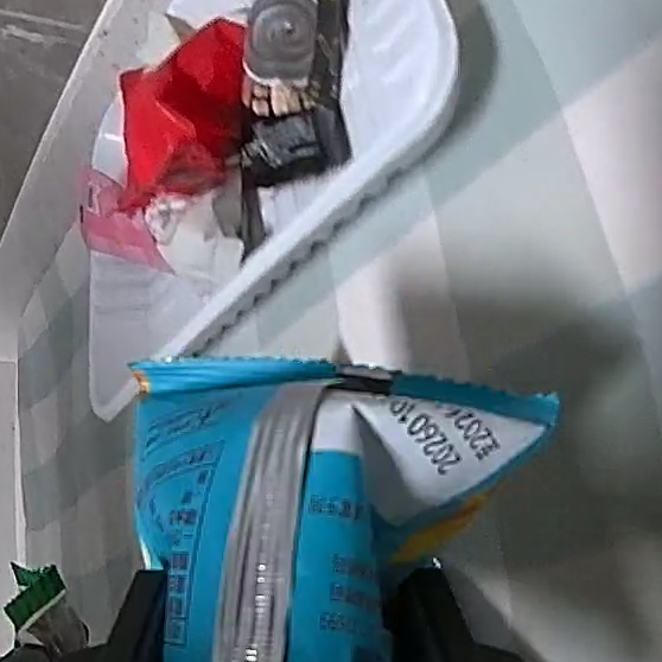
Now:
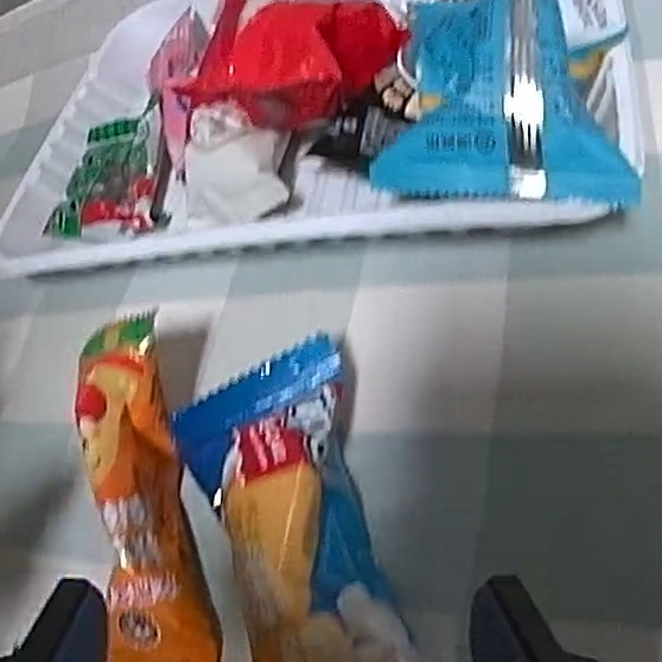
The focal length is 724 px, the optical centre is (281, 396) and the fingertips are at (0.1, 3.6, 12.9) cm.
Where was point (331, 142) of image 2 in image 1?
[252, 171]
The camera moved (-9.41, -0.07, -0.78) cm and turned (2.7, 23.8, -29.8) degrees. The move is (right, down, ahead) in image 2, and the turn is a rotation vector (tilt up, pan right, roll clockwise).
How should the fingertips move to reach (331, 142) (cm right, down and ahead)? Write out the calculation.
In image 1: (252, 171)
Lens distortion: small
With the camera's turn undone = (252, 171) rotated by (-2.7, -23.8, 29.8) degrees = (66, 128)
Disparity in x = 66 - 331 = -265 px
Pixels from centre = 66 - 281 = -215 px
Depth = (focal length × move right - pixels from centre × move ahead) / disparity = (724 × (-9.41) - (-215) × (-0.78)) / (-265) = (-6812.84 - 167.7) / (-265) = -6980.54 / (-265) = 26.3 cm
Right of the camera ≈ 1.9 cm
Down from the camera ≈ -9.7 cm
Offset = (right, down, depth) - fingertips = (1.9, -9.7, 26.3) - (0.1, 3.6, 12.9) = (1.8, -13.3, 13.4) cm
Between the fingers? no
